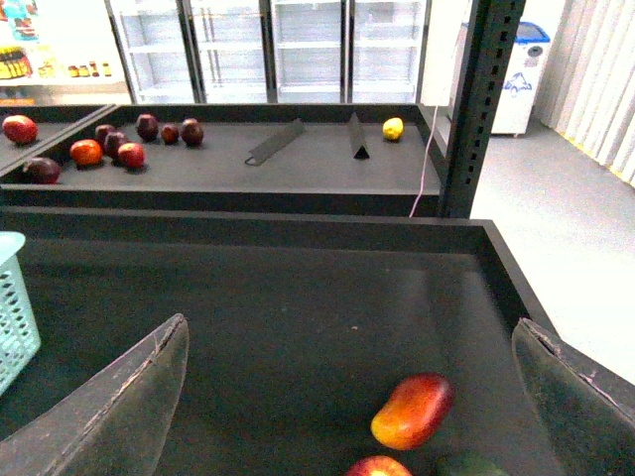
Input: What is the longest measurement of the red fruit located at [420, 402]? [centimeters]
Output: I'd put the red fruit located at [420, 402] at 11.3 cm.
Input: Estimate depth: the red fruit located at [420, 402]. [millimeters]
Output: The depth is 469 mm.
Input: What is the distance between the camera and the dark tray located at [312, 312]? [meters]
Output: About 0.670 m from the camera.
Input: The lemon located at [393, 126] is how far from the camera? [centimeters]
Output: Estimated at 130.9 cm.
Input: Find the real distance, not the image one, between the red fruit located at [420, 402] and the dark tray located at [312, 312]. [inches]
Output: About 9.9 in.
